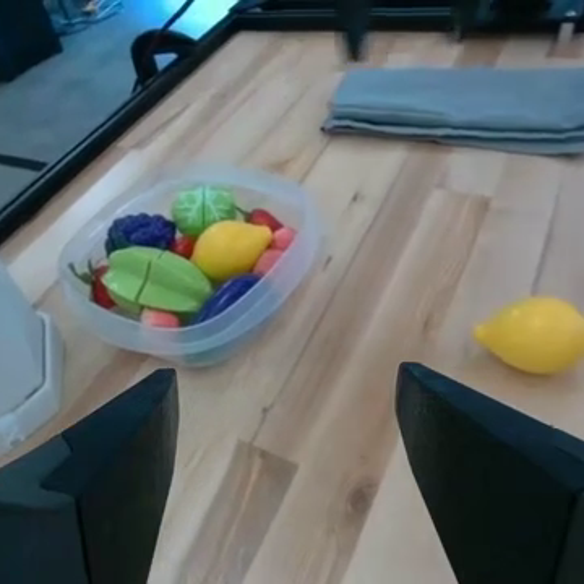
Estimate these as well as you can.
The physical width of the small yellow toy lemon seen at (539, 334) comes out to 4.6 centimetres.
